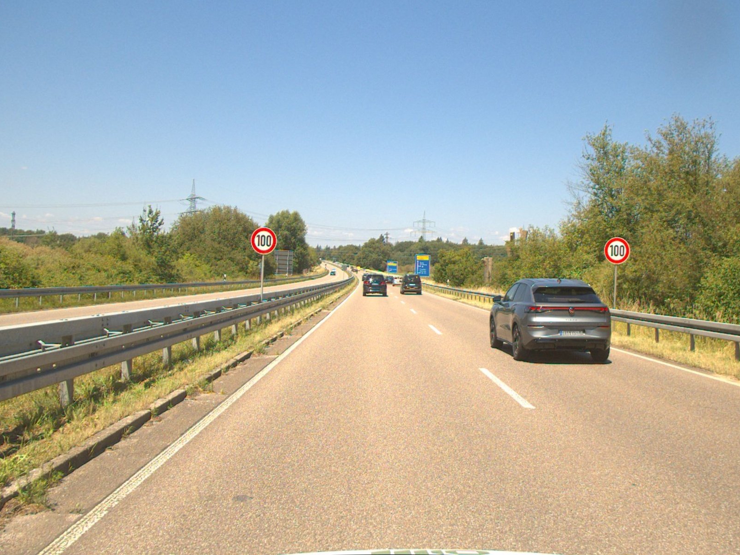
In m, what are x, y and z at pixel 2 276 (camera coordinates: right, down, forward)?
(-15.43, -0.02, 31.82)

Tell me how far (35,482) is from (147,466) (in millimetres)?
1104

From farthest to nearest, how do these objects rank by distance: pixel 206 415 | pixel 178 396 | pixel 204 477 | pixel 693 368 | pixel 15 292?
pixel 15 292 → pixel 693 368 → pixel 178 396 → pixel 206 415 → pixel 204 477

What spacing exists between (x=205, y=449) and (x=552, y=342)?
7600mm

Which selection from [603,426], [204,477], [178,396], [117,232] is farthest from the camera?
[117,232]

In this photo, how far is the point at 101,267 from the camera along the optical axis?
4830 centimetres

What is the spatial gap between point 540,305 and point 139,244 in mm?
57552

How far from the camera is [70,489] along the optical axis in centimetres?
543

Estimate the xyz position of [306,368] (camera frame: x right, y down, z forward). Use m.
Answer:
(-1.05, 1.45, 12.52)

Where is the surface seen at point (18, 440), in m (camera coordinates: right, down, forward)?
(-3.03, 1.33, 6.54)

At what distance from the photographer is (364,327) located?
74.8 ft

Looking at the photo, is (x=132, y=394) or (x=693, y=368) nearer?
(x=132, y=394)

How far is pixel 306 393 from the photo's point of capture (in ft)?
32.0

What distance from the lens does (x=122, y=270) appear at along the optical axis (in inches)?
1969

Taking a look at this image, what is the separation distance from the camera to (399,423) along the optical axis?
7.81 meters

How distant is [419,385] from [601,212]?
31336 mm

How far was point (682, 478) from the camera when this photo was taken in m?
5.65

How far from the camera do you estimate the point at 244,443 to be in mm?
6858

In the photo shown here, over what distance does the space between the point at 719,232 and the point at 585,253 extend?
15.1 m

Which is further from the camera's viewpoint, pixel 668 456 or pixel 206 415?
pixel 206 415

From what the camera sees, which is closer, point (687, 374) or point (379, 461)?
point (379, 461)

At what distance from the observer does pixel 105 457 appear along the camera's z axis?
20.7 feet

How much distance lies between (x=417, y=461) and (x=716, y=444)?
289cm
